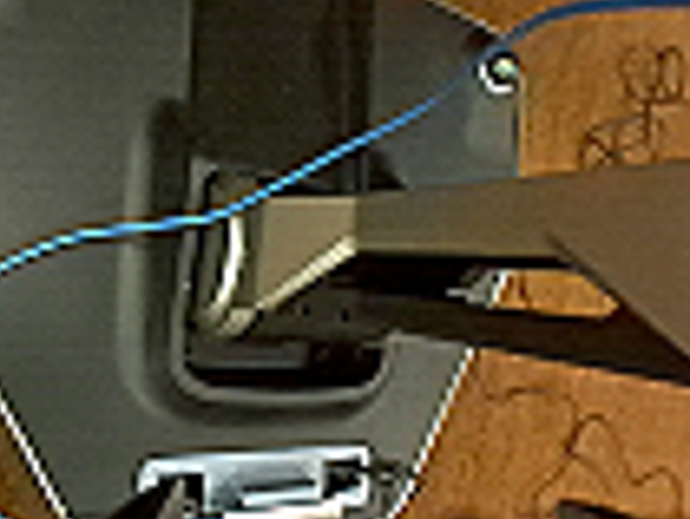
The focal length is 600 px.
I'm checking: point x=23, y=371 further than 60 cm from the camera? True or false?
False.

For this image, determine the depth of point x=450, y=128. Measure in cm.
Approx. 66 cm.

For this image, determine the depth of point x=496, y=68. Measure in cm.
Approx. 68 cm.

